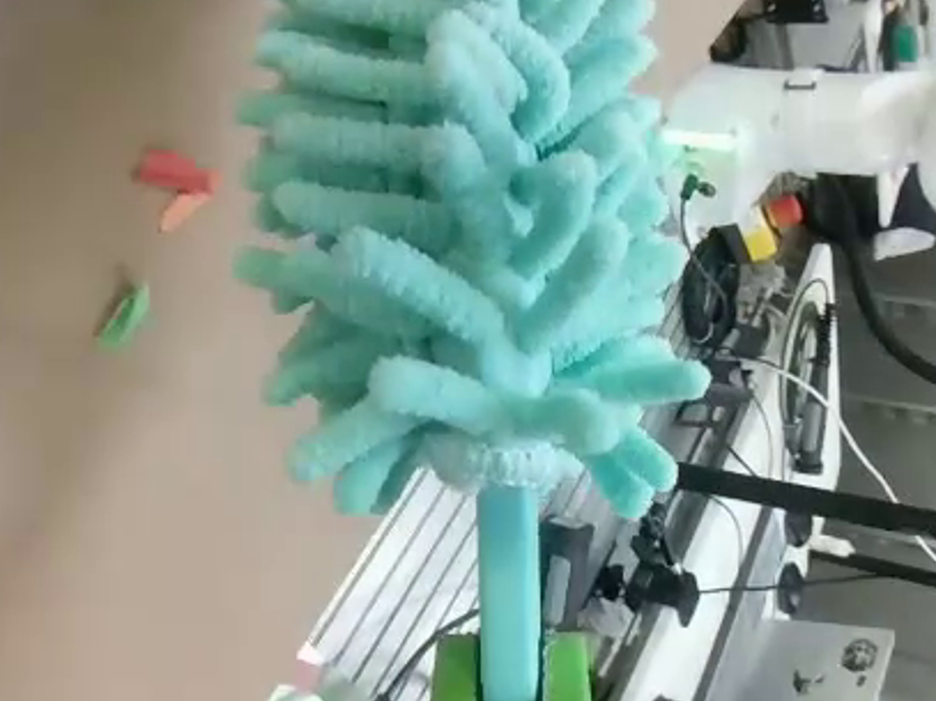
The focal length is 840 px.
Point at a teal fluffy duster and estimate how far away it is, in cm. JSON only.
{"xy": [458, 162], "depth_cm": 10.6}
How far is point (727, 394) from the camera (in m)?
1.062
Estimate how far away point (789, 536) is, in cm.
128.1
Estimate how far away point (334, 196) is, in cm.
11.3
